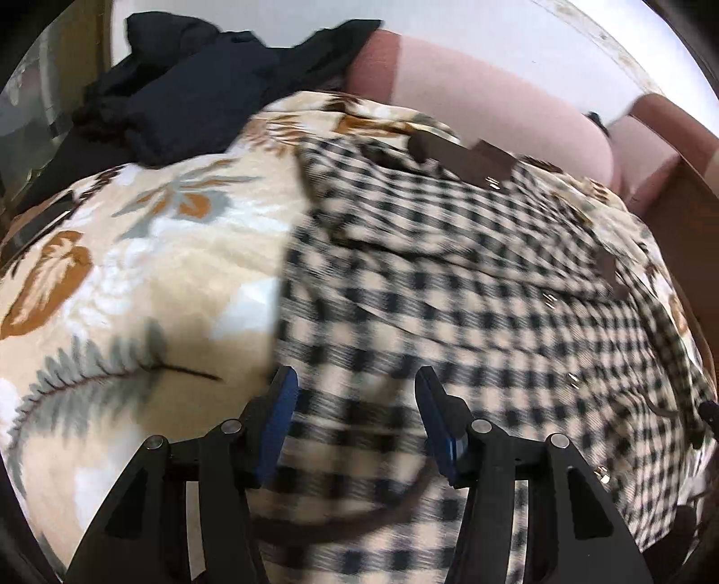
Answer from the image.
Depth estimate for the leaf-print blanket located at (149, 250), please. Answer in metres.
I'd say 0.170 m.
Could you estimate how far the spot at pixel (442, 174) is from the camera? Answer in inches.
Maybe 11.7 in.
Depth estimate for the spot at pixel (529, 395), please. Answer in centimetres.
I'd say 16.5 cm.
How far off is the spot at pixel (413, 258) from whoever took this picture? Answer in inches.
Maybe 8.3 in.
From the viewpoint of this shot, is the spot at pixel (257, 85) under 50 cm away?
yes
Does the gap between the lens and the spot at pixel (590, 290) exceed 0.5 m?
no
